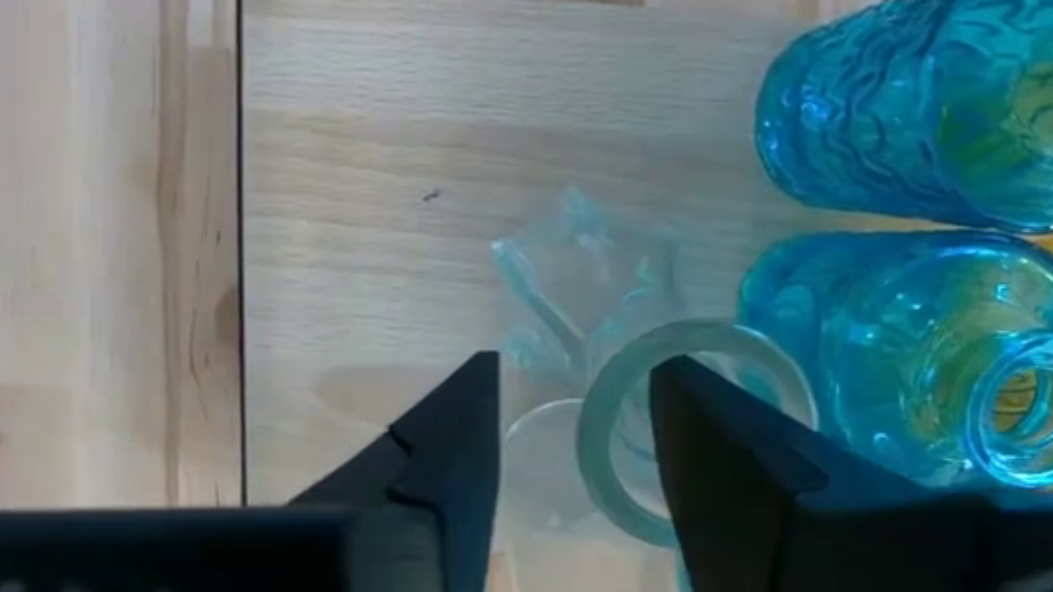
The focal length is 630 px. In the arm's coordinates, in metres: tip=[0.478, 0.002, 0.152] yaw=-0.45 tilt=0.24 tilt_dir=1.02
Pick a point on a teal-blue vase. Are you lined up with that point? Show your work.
Teal-blue vase: at (941, 105)
Going straight down, the gripper lands at: (539, 284)
Offset right in the picture ~ 0.078 m
Offset up in the picture ~ 0.050 m
Picture right, in the arm's axes = (cos(yaw), sin(yaw)) = (cos(-0.45), sin(-0.45)) = (0.900, -0.435)
Picture up, in the arm's axes = (-sin(yaw), cos(yaw)) = (0.435, 0.900)
Move = offset right * picture right + offset up * picture up = 0.078 * (0.900, -0.435) + 0.050 * (0.435, 0.900) = (0.092, 0.011) m
Target = tip + move = (0.478, 0.002) + (0.092, 0.011) = (0.570, 0.013) m
Distance to move = sqrt(0.092**2 + 0.011**2) = 0.093 m
Lined up (within 0.02 m)? 0.093 >= 0.02, so no
